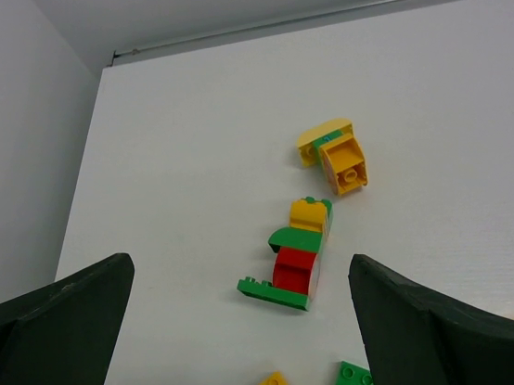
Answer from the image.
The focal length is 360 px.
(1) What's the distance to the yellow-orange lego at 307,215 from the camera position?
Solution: 32.2 centimetres
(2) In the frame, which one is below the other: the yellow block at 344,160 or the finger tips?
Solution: the finger tips
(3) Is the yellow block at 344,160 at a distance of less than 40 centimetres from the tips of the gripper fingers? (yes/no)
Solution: yes
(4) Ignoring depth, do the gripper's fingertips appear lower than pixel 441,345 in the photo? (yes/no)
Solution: no
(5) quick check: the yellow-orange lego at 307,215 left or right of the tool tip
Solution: right
